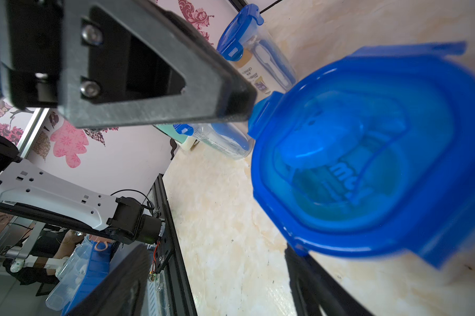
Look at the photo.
1. Before approaching the lid @ <356, 109>, how far must I move horizontally and vertically to be lined up?
5.3 cm right / 7.1 cm up
2. At what distance from the camera does the lid @ <356, 109> appear?
6.8 cm
